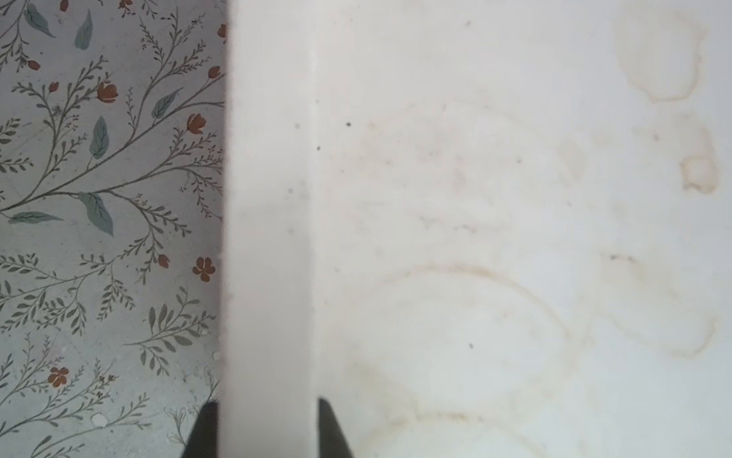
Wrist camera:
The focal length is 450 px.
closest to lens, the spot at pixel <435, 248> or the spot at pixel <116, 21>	spot at pixel <435, 248>
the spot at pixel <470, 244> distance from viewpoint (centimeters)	12
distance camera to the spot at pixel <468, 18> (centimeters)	12
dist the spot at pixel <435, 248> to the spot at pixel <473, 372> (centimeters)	3
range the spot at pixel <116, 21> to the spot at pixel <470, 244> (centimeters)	33
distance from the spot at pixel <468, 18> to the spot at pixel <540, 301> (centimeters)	7
